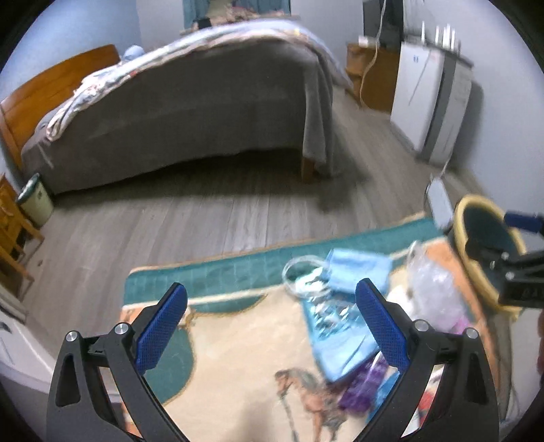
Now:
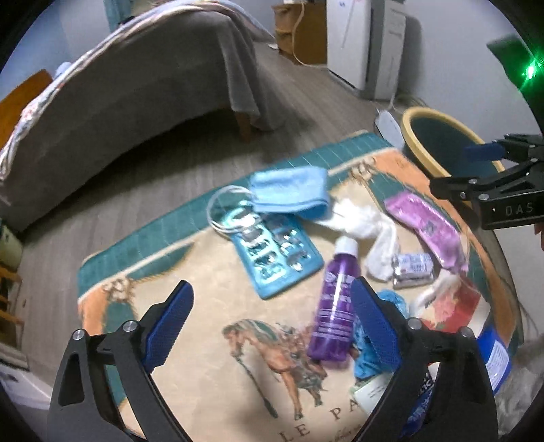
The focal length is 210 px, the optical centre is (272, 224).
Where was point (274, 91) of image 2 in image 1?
[337, 135]
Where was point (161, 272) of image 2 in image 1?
[226, 313]
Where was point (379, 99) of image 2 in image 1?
[434, 164]
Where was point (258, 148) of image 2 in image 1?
[316, 192]
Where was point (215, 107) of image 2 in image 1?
[284, 145]
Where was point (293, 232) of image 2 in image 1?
[352, 307]
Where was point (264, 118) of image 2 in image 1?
[327, 165]
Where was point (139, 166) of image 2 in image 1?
[194, 176]
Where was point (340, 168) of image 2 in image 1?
[398, 254]
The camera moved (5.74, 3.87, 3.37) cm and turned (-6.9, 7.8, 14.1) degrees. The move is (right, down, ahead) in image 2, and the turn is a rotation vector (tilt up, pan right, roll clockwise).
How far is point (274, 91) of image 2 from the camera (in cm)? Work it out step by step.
Same point in image 1: (337, 135)
Lens distortion: too large to triangulate
Depth by eye ≈ 88.7 cm
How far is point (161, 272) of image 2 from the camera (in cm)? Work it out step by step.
Same point in image 1: (226, 313)
Lens distortion: too large to triangulate
Depth by eye ≈ 19.5 cm
